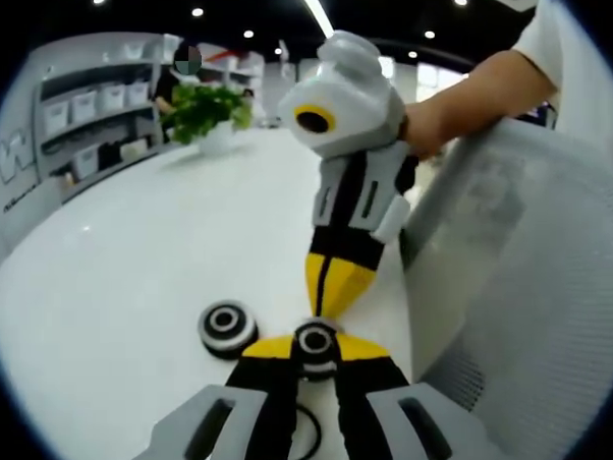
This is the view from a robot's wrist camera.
1. I need to know: is pixel (489, 178) nearer the camera than pixel (128, 174) is?
A) Yes
B) No
A
2. Of pixel (155, 290) and pixel (214, 376), which sits deeper in the scene?
A) pixel (155, 290)
B) pixel (214, 376)
A
3. Depth to pixel (391, 133), please.
A) 6 centimetres
B) 23 centimetres
C) 12 centimetres
C
4. How distant is pixel (489, 178) from pixel (214, 376)?
A) 127 centimetres
B) 28 centimetres
C) 47 centimetres
D) 77 centimetres
B
5. What's the range from the camera to pixel (132, 300)?
A) 16 centimetres
B) 33 centimetres
A
6. Using depth, how far is pixel (132, 300) from pixel (155, 290)? Roughly is fine.
3 centimetres
7. i need the depth for pixel (366, 266)
A) 13 centimetres
B) 8 centimetres
A
